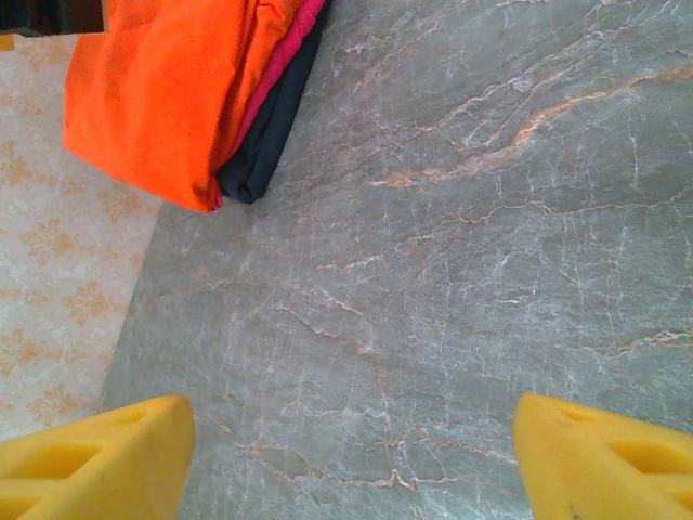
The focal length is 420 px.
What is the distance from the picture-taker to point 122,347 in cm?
51.9

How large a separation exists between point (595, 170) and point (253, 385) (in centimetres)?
25.7

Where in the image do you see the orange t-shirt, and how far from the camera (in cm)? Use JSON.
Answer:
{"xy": [152, 87], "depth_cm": 31.0}

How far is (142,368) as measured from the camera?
0.464m

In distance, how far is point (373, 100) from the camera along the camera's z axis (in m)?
0.287

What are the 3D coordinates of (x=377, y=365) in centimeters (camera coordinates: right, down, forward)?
(1.5, 6.1, 23.6)

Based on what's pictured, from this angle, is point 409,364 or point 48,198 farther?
point 48,198

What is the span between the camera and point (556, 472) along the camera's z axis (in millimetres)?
76

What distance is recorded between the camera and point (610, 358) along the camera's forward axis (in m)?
0.159

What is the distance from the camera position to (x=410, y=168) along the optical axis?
9.83 inches

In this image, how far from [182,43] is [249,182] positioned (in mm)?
110

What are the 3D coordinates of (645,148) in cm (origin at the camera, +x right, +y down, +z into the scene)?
(11.6, -4.2, 16.5)

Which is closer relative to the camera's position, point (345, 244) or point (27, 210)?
point (345, 244)

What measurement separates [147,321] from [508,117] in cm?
43.6

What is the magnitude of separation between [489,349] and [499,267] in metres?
0.038

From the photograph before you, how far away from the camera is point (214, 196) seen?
13.42 inches

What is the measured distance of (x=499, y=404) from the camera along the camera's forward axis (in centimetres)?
18.4

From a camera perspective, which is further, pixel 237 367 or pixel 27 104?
pixel 27 104
